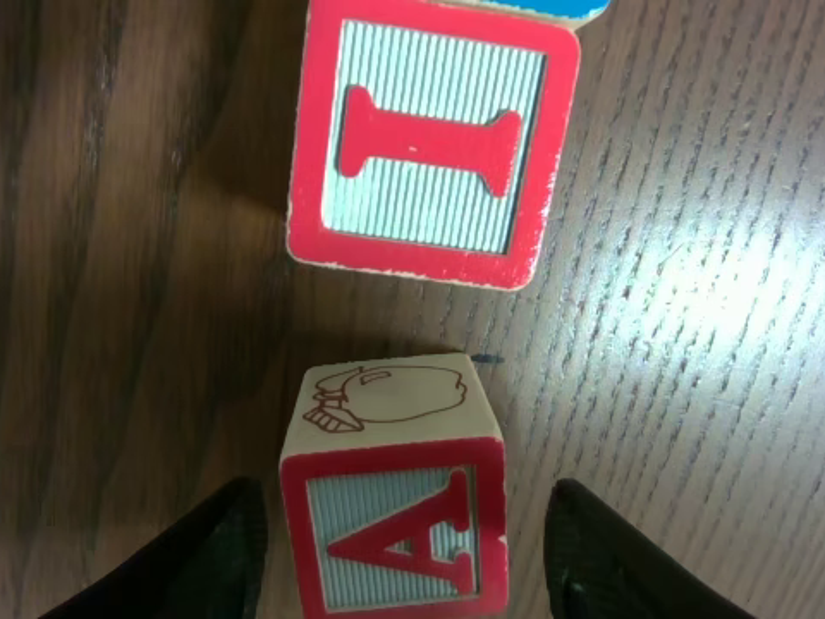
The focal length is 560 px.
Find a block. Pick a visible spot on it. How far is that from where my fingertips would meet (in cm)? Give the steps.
Where the fingertips would meet: at (395, 507), depth ≈ 9.5 cm
Block: at (391, 470), depth ≈ 7.5 cm
Forward = object depth - fingertip depth = 7.5 - 9.5 = -2.0 cm
Right of the fingertips ≈ 0.0 cm
Down from the fingertips ≈ -1.2 cm
Distance = √(forward² + right² + down²) = √((-2.0)² + 0.0² + (-1.2)²) = 2.3 cm
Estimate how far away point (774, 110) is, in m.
0.093
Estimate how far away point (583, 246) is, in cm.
9.7
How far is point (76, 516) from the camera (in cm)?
10.7
